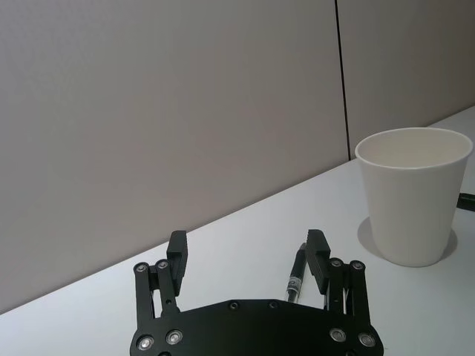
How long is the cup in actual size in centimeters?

12.7 centimeters

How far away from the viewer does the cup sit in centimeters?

23.3 centimeters

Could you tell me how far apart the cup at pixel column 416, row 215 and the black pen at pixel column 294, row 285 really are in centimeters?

12.4 centimeters

